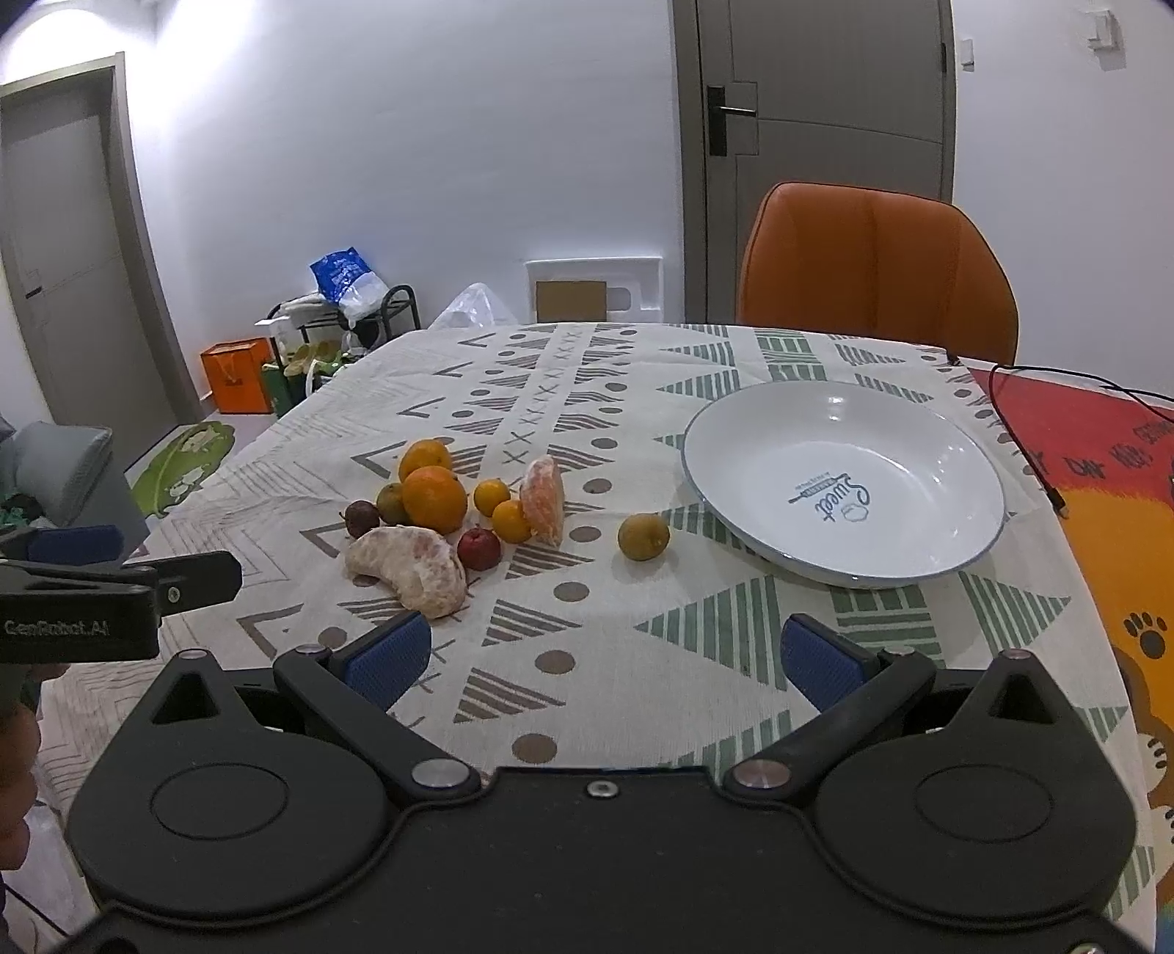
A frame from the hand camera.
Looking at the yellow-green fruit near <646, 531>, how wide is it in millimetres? A gripper closing on the yellow-green fruit near <646, 531> needs an opening of about 28 mm.
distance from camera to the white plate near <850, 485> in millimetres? The camera is separated from the white plate near <850, 485> by 335 mm.
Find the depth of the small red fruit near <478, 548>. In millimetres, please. The camera is separated from the small red fruit near <478, 548> by 299 mm.
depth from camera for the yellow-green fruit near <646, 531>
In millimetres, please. The scene depth at the yellow-green fruit near <646, 531> is 295 mm.
